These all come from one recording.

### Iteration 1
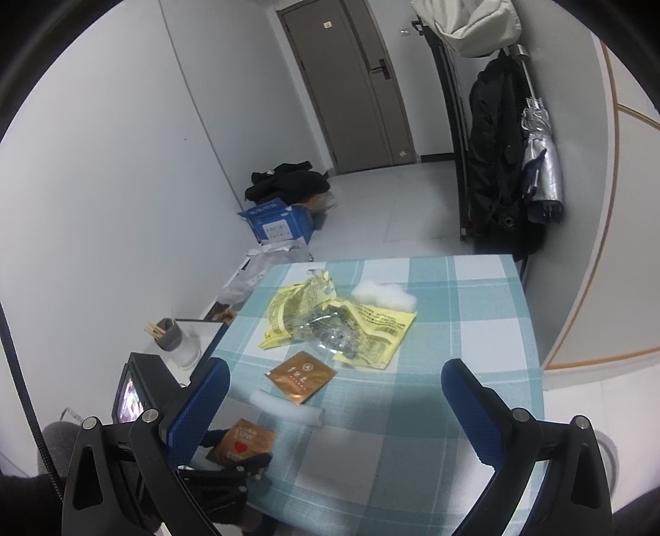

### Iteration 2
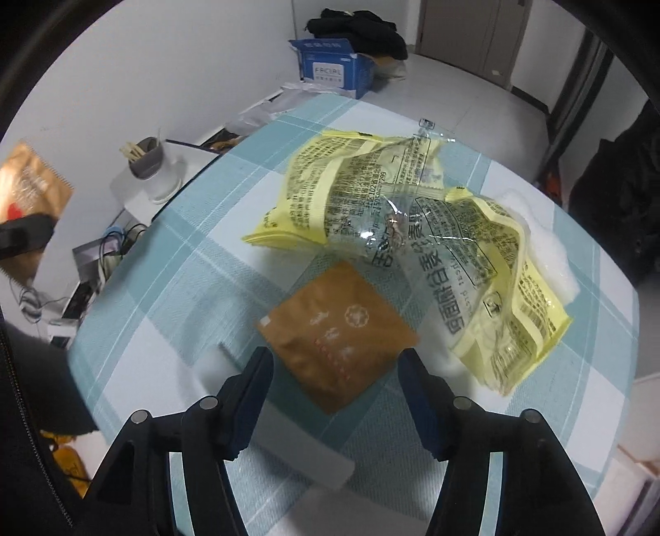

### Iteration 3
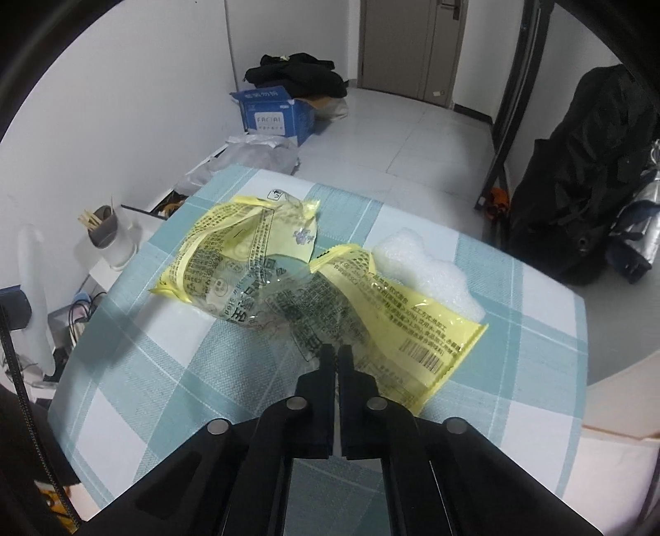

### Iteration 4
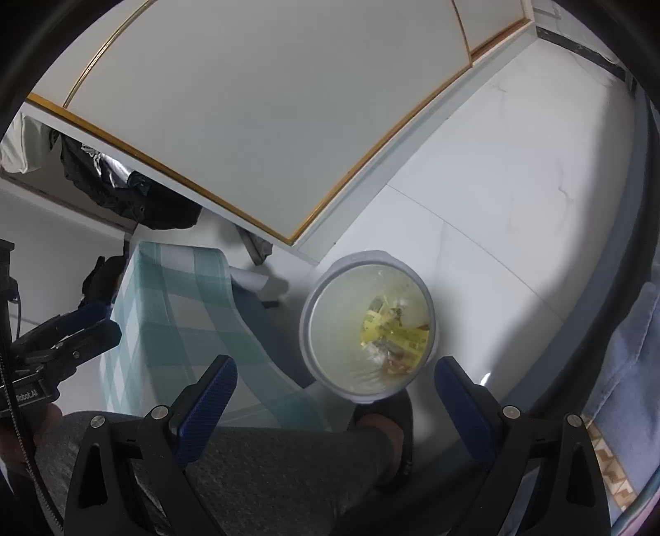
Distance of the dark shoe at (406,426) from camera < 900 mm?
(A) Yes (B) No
(A) Yes

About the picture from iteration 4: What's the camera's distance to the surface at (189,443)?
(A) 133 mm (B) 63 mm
(B) 63 mm

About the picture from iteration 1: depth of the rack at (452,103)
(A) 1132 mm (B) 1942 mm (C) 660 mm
(C) 660 mm

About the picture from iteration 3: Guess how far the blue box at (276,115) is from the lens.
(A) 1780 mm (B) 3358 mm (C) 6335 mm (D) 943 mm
(D) 943 mm

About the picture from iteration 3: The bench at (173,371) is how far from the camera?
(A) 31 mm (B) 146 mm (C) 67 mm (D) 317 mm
(B) 146 mm

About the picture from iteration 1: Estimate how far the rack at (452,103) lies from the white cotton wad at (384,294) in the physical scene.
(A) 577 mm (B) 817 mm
(B) 817 mm

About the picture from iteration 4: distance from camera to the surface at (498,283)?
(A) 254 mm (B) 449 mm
(B) 449 mm

